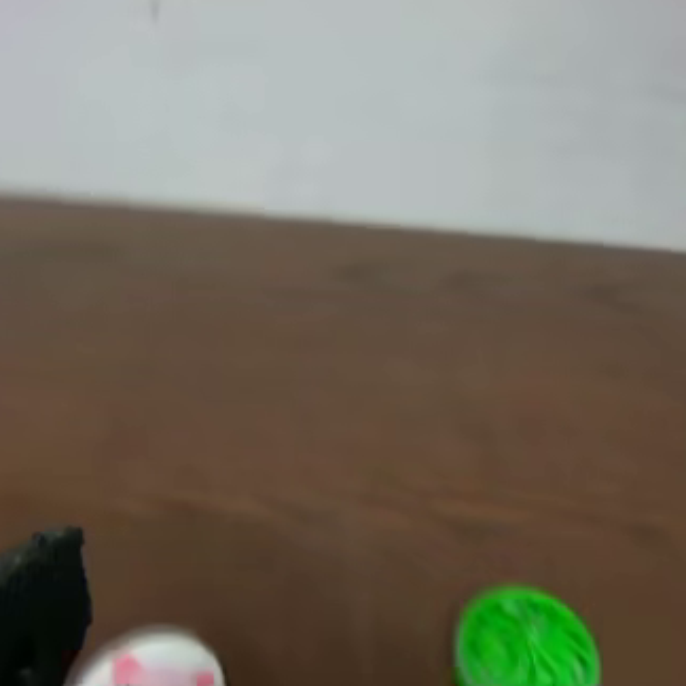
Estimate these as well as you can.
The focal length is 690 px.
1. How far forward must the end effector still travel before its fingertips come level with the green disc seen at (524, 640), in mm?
about 100 millimeters
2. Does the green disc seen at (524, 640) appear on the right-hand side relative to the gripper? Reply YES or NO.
YES
